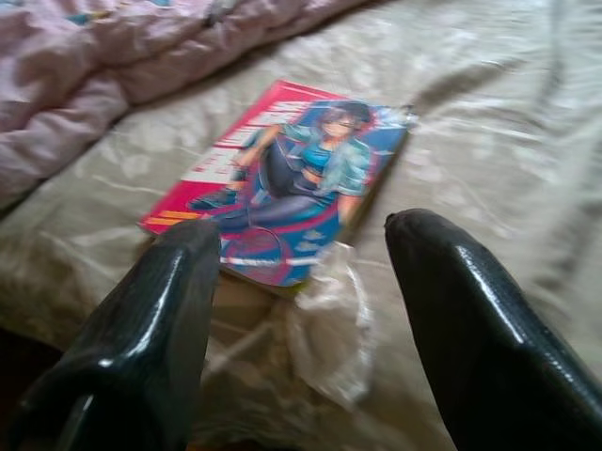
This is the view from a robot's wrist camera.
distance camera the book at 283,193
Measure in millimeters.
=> The camera is 287 mm from the book at 283,193.
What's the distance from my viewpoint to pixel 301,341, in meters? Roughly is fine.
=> Pixel 301,341 sits about 0.23 m away.
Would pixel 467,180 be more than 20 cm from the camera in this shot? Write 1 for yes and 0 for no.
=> 1
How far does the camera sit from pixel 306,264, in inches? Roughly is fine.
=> Looks like 9 in.
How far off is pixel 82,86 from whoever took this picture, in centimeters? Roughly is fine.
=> That's 36 cm.
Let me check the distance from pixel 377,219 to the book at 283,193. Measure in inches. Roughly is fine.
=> Best guess: 3 in.
